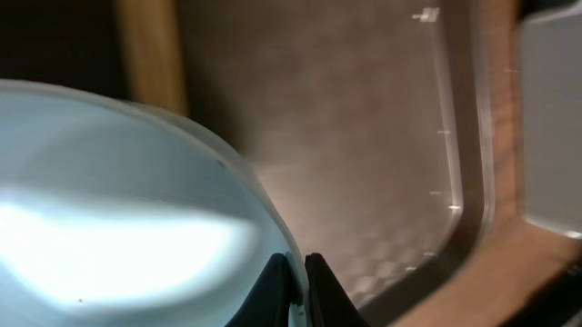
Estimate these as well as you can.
the surface at (49, 273) range from camera: 0.113 m
distance between the surface at (519, 173) and the surface at (554, 25): 0.104 m
the surface at (171, 27) depth: 0.106 m
measured depth of the surface at (500, 107): 0.191 m
